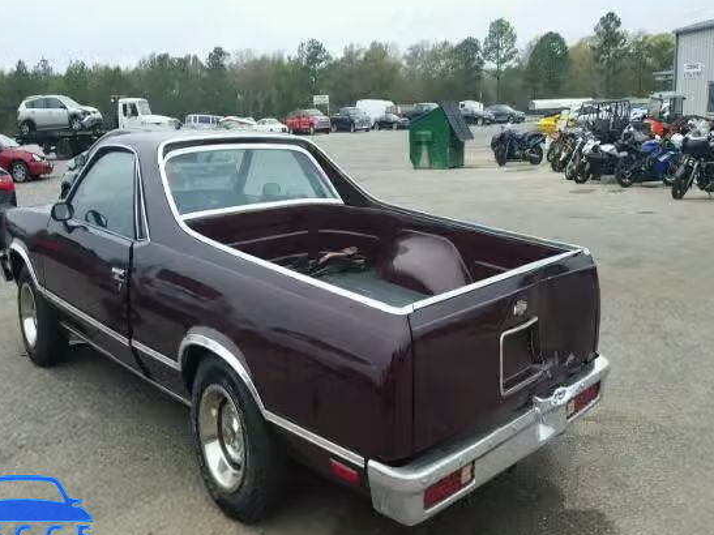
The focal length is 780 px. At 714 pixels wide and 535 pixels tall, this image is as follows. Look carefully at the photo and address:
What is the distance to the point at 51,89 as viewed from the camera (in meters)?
71.7

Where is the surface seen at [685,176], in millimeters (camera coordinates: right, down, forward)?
(6050, -1668, 14471)

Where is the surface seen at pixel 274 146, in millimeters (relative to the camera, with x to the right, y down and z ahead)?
(-520, -763, 4951)

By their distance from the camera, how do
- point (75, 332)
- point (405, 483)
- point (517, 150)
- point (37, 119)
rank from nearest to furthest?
point (405, 483)
point (75, 332)
point (517, 150)
point (37, 119)

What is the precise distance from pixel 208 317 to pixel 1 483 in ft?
4.76

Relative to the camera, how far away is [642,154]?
55.1ft

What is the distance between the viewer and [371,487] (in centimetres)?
280

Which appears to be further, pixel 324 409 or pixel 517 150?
pixel 517 150

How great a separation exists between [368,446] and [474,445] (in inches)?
17.2

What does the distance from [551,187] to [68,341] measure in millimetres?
13443

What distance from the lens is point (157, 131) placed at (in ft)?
16.3

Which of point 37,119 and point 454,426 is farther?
point 37,119

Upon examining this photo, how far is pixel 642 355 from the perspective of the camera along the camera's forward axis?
562 centimetres

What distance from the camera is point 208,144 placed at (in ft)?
15.2

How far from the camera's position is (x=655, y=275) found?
8107 millimetres

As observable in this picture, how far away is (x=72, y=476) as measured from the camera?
3901 mm

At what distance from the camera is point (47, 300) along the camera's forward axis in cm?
516

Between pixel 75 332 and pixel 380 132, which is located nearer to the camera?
pixel 75 332

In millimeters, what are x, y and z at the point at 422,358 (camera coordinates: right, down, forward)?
(229, 319, 2748)

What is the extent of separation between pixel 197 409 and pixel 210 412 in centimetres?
7

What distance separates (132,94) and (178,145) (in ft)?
241

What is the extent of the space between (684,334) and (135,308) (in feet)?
13.9

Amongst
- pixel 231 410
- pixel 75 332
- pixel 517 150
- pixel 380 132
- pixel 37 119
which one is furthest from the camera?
pixel 380 132
